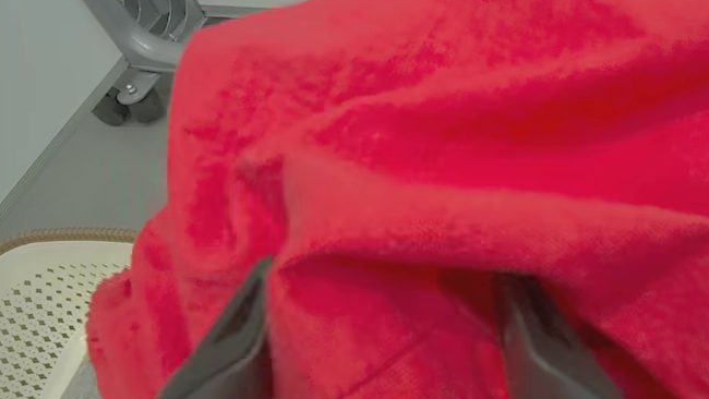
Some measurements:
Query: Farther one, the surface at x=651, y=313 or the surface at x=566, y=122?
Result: The surface at x=566, y=122.
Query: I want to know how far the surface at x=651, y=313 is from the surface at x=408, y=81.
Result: About 6.6 cm.
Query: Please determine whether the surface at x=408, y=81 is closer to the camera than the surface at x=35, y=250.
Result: Yes.
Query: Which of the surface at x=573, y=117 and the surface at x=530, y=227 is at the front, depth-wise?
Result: The surface at x=530, y=227.
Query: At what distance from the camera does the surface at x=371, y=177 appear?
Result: About 10.2 cm.
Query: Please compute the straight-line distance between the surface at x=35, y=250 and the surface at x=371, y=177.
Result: About 54.4 cm.
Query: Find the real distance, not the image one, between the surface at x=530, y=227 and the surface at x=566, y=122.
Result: About 3.6 cm.
